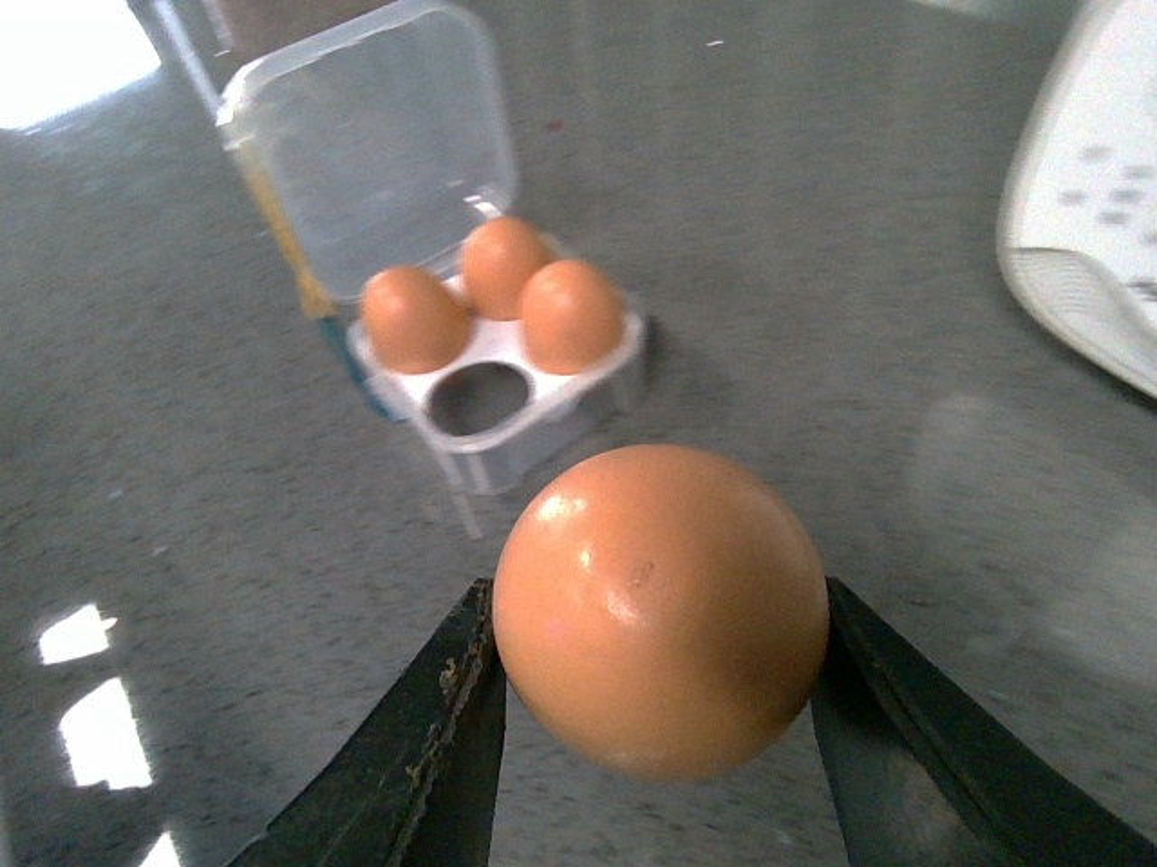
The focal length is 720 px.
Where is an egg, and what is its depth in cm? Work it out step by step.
Position in the image: (660, 587)
Endpoints: (660, 445), (660, 779)
Apparent size = 779 − 445 = 334 px
Physical size ≈ 3.9 cm
Distance from the camera = focal length × physical size ÷ apparent size = 720 × 3.9 ÷ 334 = 8.4 cm
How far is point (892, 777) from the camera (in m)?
0.075
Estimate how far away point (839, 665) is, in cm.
8.4
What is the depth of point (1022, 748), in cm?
6.8
